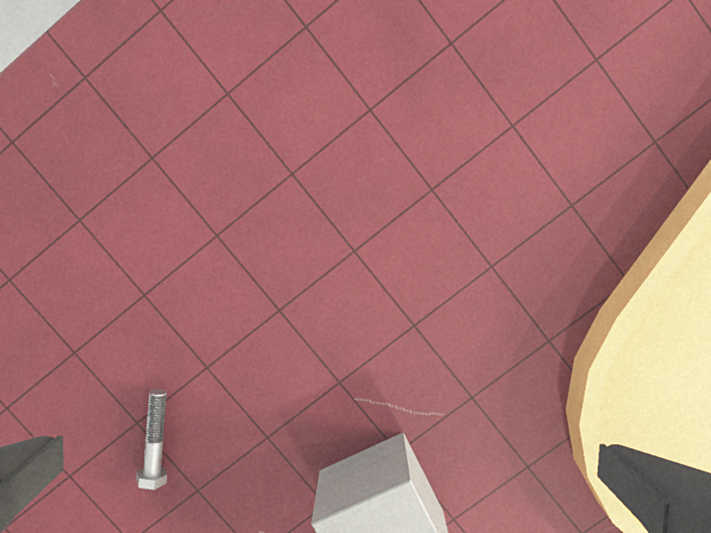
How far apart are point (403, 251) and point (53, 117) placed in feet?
0.406

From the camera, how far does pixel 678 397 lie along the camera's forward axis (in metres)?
0.198

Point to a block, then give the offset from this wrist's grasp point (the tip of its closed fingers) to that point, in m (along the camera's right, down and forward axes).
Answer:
(377, 494), offset (0.011, 0.032, 0.063)

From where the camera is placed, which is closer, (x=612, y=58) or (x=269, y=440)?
(x=612, y=58)

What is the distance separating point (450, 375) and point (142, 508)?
0.402 feet

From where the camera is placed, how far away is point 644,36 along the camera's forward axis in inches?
7.23

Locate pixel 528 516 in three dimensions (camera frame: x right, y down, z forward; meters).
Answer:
(0.063, 0.091, 0.209)

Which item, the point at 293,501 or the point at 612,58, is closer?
the point at 612,58

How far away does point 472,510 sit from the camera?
8.24 inches

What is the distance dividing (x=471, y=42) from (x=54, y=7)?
53.8 centimetres

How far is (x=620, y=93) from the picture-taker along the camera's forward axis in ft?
0.612

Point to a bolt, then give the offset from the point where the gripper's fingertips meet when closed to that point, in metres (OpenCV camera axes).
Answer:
(154, 443), offset (-0.065, 0.025, 0.089)

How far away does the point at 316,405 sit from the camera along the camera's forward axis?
0.204 metres

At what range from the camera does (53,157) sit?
0.632 ft

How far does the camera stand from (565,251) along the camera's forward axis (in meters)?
0.195

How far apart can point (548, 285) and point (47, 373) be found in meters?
0.177

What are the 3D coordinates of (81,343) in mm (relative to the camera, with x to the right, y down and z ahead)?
(-96, 27, 202)

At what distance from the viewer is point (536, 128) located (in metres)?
0.189
